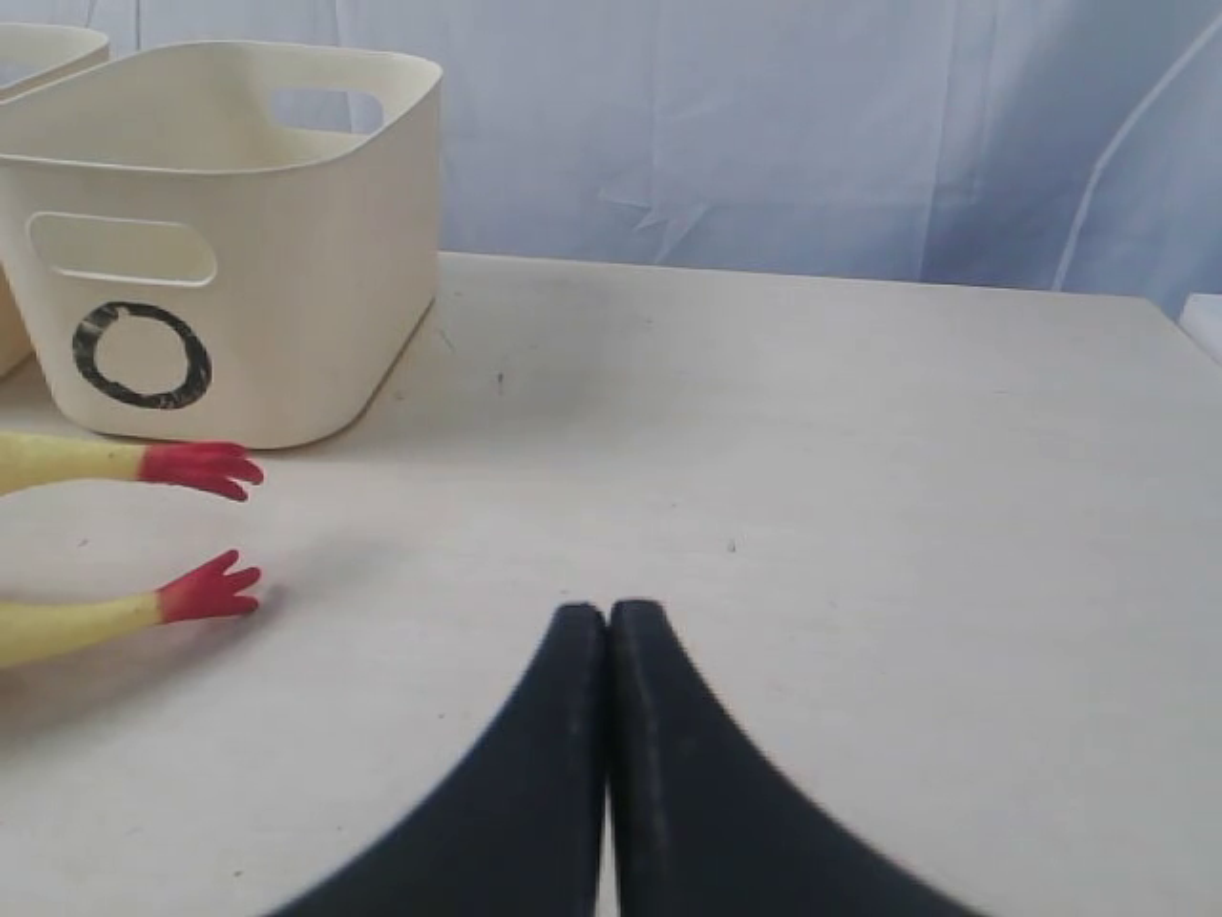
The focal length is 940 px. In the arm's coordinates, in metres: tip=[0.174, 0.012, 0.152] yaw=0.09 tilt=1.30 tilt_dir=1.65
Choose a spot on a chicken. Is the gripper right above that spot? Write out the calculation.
Chicken: pixel (35, 631)
Spot straight below the gripper: below the picture
Offset right in the picture ≈ -0.182 m
Offset up in the picture ≈ 0.140 m
Picture right, in the arm's axes = (cos(yaw), sin(yaw)) = (cos(0.09), sin(0.09)) = (0.996, 0.090)
Picture up, in the arm's axes = (-sin(yaw), cos(yaw)) = (-0.090, 0.996)
Move = offset right × picture right + offset up × picture up = -0.182 × (0.996, 0.090) + 0.140 × (-0.090, 0.996) = (-0.194, 0.123) m
Goal = tip + move = (0.174, 0.012) + (-0.194, 0.123) = (-0.020, 0.135) m
Length of the move = √((-0.194)² + 0.123²) = 0.230 m
Lined up (within 0.02 m)? 0.230 ≥ 0.02, so no
